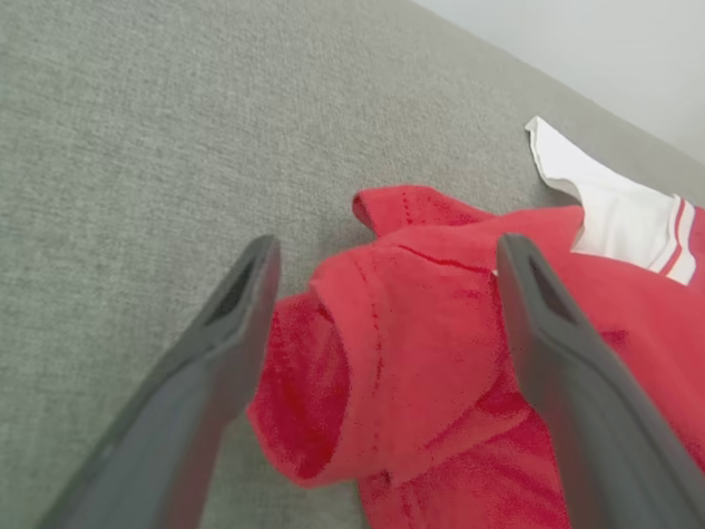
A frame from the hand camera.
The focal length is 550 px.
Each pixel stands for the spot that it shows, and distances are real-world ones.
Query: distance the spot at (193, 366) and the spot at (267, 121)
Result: 12.8 centimetres
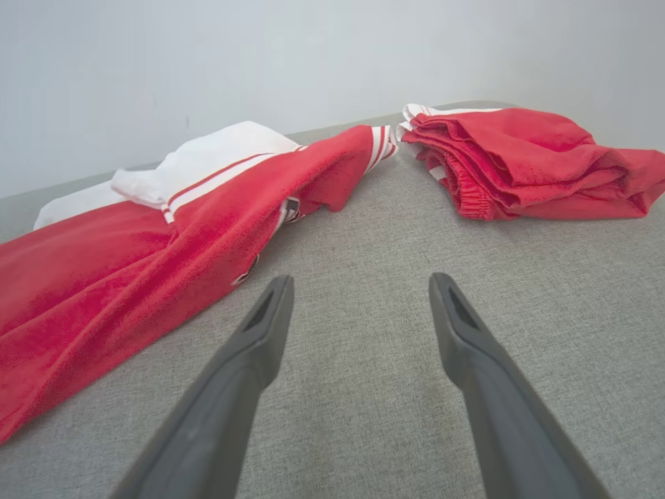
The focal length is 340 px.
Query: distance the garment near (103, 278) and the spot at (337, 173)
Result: 15.7 centimetres
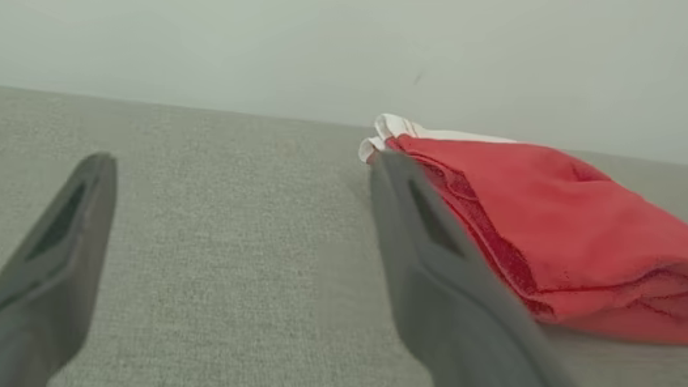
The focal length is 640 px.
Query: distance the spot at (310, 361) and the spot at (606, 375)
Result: 13.4 centimetres
